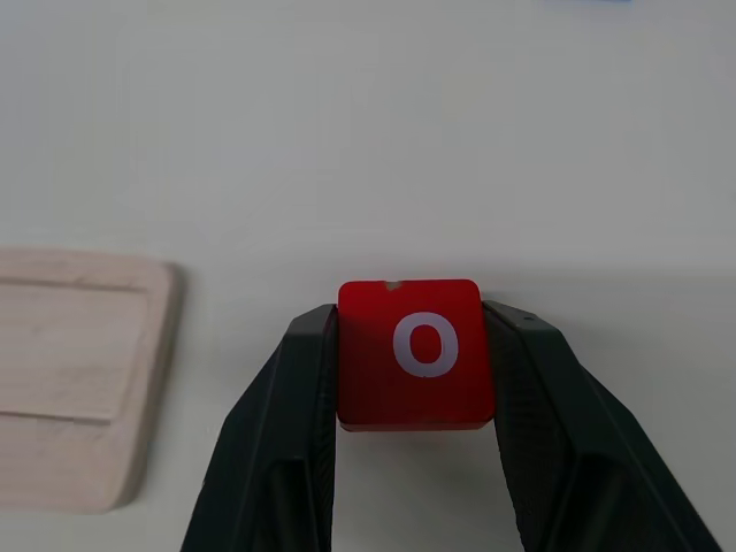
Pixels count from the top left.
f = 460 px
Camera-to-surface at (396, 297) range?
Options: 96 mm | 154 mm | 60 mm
96 mm
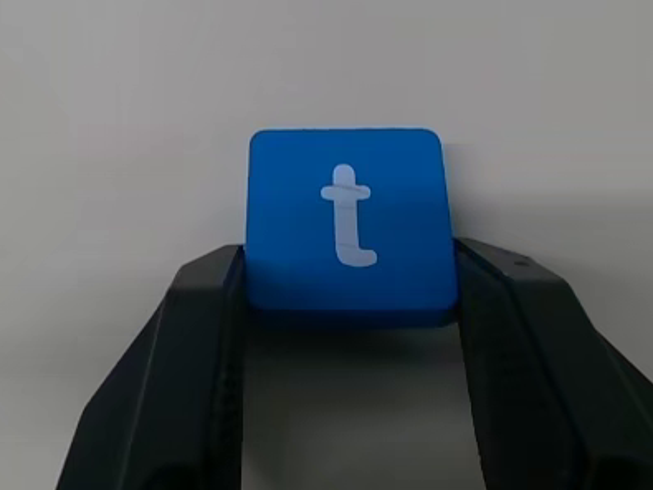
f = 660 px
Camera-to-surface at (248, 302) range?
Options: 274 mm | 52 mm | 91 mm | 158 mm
91 mm
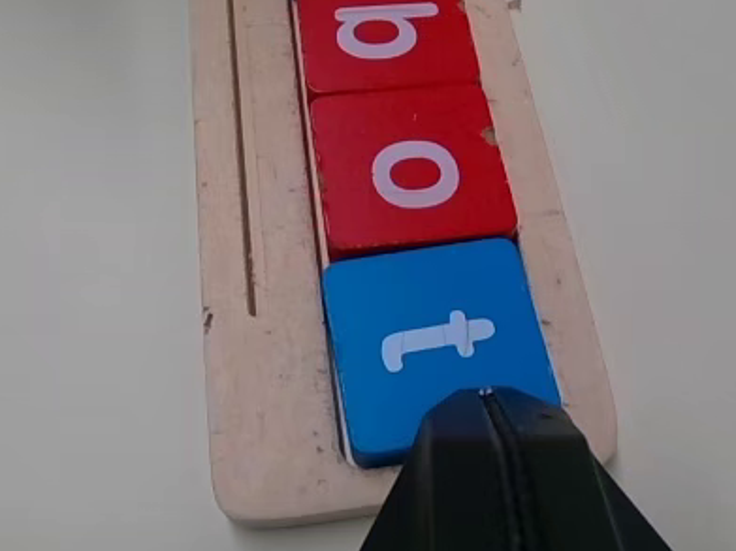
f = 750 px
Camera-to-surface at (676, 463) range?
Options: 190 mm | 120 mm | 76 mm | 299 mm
120 mm
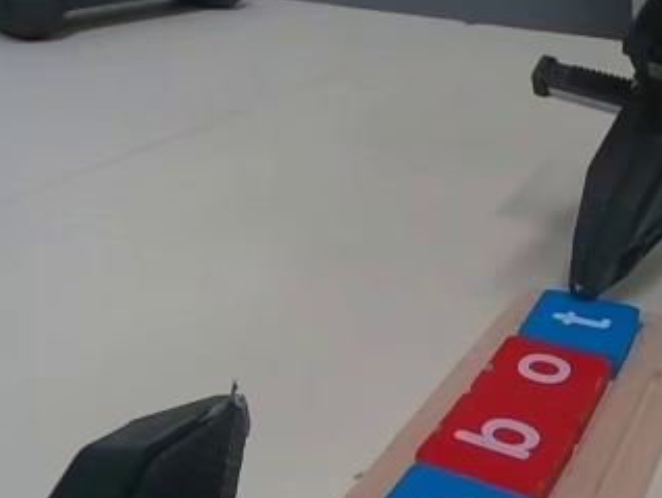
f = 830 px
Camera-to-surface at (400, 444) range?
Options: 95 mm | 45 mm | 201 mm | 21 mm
201 mm
